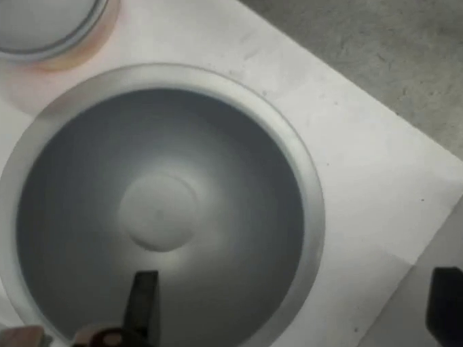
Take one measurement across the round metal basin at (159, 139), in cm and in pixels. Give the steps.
Actual size ≈ 16.6 cm
Edge pixels: (0, 179), (322, 242)
Size in the image = sqrt((322 - 0)^2 + (242 - 179)^2) = 328 px
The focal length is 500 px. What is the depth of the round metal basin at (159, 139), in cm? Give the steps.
Distance = focal length * actual size / size in the image = 500 * 16.6 / 328 = 25.3 cm
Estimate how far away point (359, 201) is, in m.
0.27
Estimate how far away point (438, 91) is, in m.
1.03
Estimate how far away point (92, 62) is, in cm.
24.2
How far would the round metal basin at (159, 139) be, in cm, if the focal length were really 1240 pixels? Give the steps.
Distance = focal length * actual size / size in the image = 1240 * 16.6 / 328 = 62.8 cm
